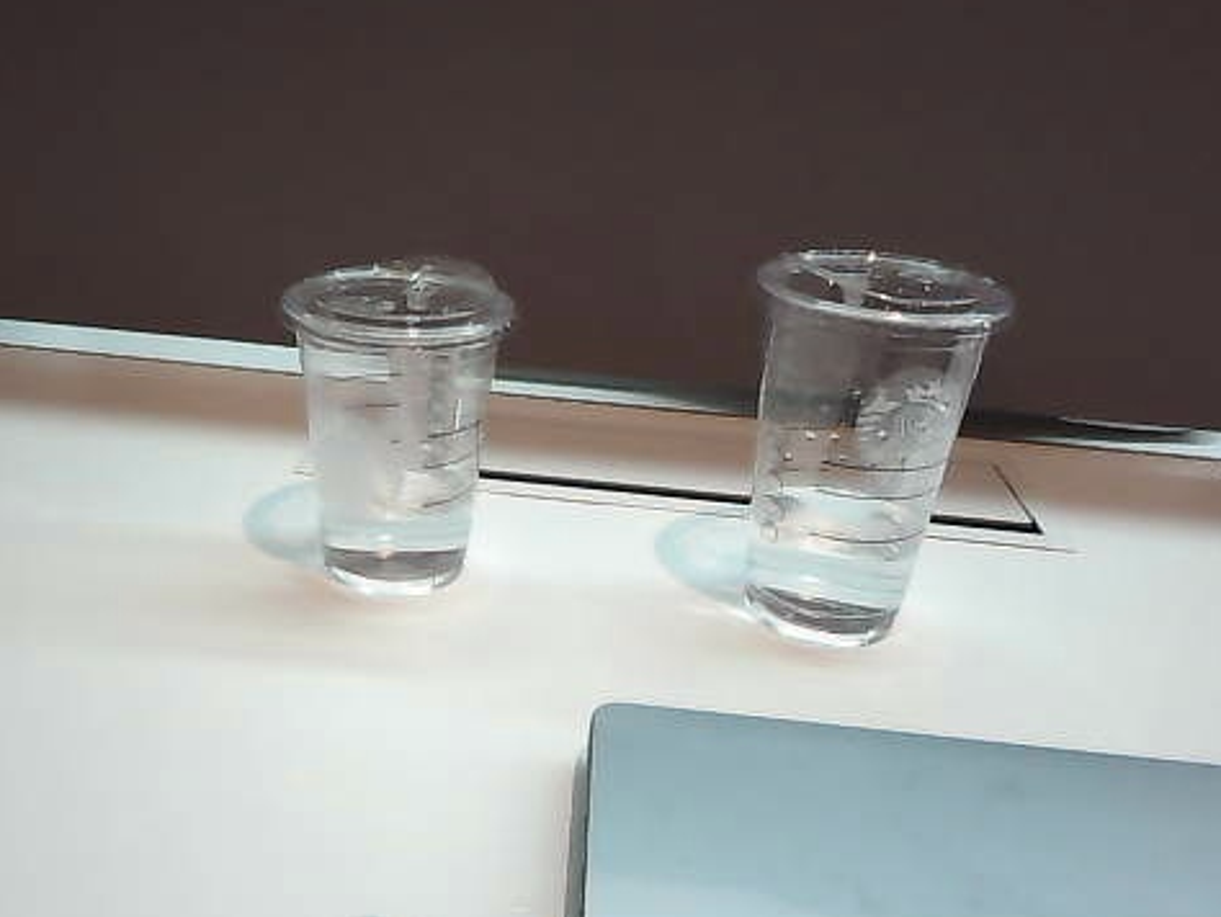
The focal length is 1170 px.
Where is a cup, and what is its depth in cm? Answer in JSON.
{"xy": [877, 341], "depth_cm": 42.4}
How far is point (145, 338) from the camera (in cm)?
76.8
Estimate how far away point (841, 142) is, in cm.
65.5
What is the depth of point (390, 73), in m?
0.667
